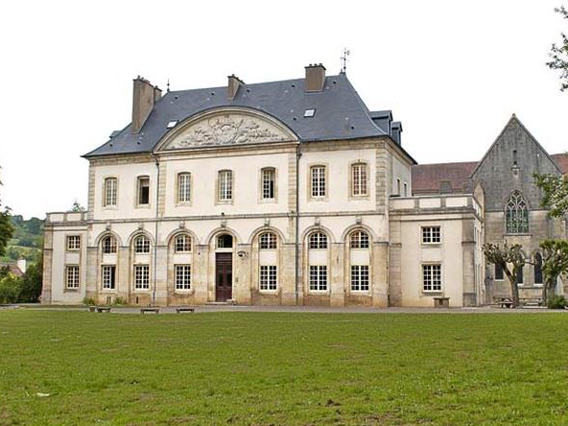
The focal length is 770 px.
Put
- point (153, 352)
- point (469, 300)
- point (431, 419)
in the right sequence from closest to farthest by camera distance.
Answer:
1. point (431, 419)
2. point (153, 352)
3. point (469, 300)

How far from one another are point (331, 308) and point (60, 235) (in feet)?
65.8

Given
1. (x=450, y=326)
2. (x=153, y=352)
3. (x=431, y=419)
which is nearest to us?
(x=431, y=419)

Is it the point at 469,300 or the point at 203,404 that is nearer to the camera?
the point at 203,404

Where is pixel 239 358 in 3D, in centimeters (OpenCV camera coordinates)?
(-78, 254, 1341)

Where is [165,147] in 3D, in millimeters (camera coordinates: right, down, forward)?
(-7026, -3902, 45670)

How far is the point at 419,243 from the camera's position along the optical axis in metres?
41.3

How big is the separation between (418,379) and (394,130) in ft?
119

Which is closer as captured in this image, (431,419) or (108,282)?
(431,419)

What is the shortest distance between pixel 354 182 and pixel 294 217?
3.86 m

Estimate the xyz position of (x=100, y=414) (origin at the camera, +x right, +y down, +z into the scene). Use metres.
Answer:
(-1.99, 2.18, 8.36)

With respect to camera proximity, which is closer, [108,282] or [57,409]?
[57,409]

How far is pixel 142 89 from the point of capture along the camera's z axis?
48932mm

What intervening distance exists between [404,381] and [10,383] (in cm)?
539

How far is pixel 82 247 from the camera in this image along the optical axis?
48.8 m

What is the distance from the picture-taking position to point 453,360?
1253 cm

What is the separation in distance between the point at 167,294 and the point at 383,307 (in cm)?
1299

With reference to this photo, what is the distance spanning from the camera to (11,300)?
51940 mm

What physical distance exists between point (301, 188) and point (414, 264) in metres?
7.49

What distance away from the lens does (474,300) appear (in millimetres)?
39536

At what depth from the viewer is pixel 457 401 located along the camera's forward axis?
28.4ft

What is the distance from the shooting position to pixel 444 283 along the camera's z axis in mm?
40576

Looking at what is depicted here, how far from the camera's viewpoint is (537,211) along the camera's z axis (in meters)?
55.1
